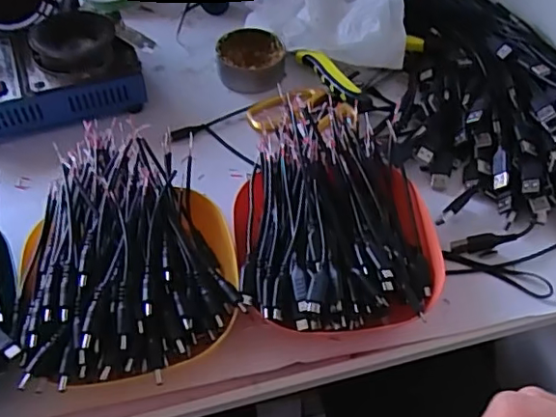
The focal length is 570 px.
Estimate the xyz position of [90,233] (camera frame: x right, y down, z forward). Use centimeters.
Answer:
(-11.7, 1.5, 35.8)

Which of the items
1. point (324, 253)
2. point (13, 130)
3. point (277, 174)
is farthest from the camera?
point (13, 130)

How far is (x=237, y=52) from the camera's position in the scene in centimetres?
54.1

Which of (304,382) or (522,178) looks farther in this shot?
(522,178)

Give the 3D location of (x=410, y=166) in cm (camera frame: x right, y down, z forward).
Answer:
(11.0, -3.5, 46.9)

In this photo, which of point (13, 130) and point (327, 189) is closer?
point (327, 189)

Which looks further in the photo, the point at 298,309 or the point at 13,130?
the point at 13,130

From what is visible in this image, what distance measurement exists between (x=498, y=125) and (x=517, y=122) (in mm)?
17

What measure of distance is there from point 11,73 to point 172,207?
201mm

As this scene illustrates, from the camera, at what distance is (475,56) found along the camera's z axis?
1.676ft

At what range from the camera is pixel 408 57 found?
1.771ft

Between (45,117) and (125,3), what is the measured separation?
0.632ft

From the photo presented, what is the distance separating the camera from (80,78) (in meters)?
0.47

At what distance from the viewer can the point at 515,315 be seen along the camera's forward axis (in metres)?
0.39

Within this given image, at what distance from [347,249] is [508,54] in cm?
27.2

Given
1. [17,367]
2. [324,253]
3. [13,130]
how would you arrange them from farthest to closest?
[13,130] > [324,253] > [17,367]

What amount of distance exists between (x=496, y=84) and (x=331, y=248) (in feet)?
0.77

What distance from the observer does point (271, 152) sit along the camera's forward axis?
0.42 metres

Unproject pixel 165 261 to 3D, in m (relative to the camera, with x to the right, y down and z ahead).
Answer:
(-0.070, 0.033, 0.358)

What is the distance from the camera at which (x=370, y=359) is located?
37.3 centimetres

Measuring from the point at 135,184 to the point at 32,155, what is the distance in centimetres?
13.6

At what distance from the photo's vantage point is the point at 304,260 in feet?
1.19

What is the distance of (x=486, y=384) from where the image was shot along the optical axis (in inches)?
18.17
